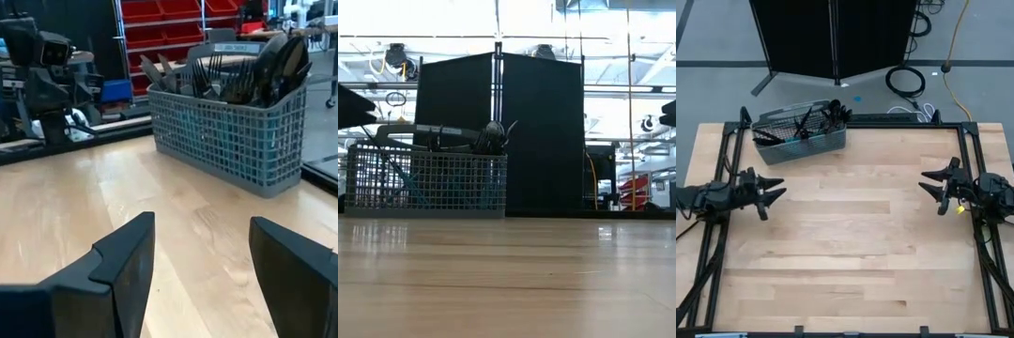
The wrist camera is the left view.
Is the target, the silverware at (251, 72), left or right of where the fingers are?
Right

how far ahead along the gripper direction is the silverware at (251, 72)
About 12.8in

